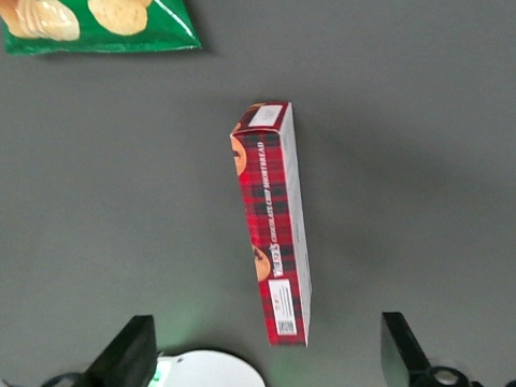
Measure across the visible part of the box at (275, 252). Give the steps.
True size ≈ 25.2 cm
Edge pixels: (259, 103), (285, 345)
Apparent size = √((285 − 259)² + (345 − 103)²) = 243 px
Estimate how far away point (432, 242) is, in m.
0.457
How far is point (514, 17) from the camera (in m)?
0.349
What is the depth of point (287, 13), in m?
0.363
